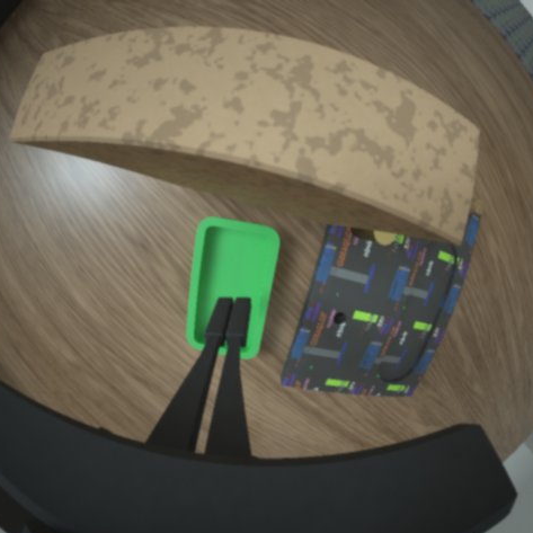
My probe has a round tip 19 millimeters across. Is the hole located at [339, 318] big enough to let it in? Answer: no
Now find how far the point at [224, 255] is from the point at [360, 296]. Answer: roughly 100 millimeters
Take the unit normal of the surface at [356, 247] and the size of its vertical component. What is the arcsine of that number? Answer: roughly 90 deg
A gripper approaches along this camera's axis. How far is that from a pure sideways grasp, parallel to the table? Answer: roughly 79 deg
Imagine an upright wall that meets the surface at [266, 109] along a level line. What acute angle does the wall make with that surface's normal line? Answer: roughly 0 deg
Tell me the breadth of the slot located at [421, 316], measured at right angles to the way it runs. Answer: roughly 42 millimeters
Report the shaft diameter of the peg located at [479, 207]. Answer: roughly 11 millimeters
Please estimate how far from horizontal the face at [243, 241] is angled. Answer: roughly 0 deg
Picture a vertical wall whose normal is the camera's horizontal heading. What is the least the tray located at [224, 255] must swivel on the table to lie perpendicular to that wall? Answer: roughly 7 deg
